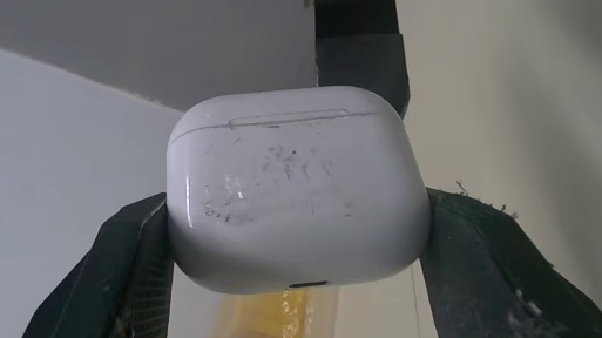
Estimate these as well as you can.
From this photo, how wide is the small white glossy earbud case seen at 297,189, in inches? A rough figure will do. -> 2 inches
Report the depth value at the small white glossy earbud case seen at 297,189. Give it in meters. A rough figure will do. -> 0.09 meters
